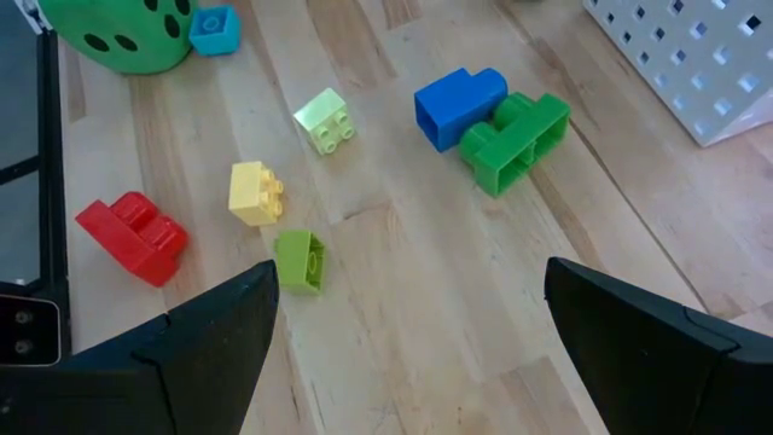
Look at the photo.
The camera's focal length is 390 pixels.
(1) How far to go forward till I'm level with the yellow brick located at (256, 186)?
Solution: Roughly 13.9 cm.
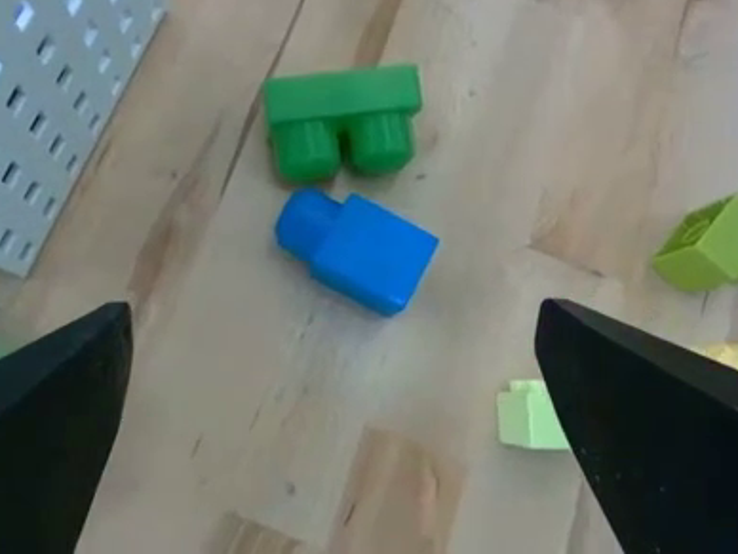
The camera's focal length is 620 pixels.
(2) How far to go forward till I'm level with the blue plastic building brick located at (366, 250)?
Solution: Roughly 11.6 cm.
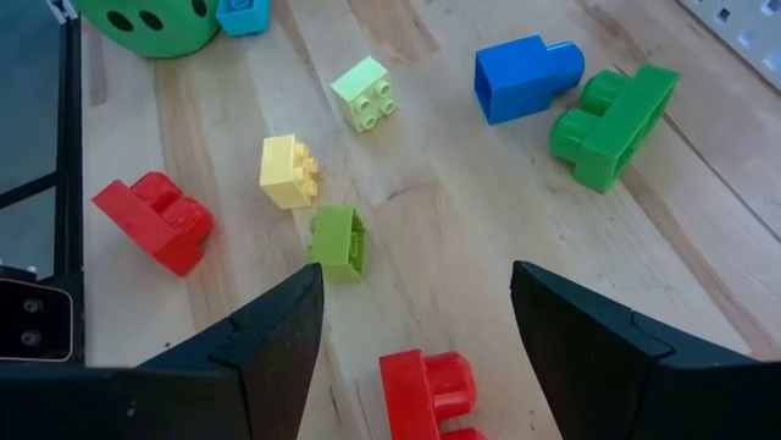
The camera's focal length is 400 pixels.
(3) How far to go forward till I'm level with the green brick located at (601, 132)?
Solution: Roughly 10.3 cm.
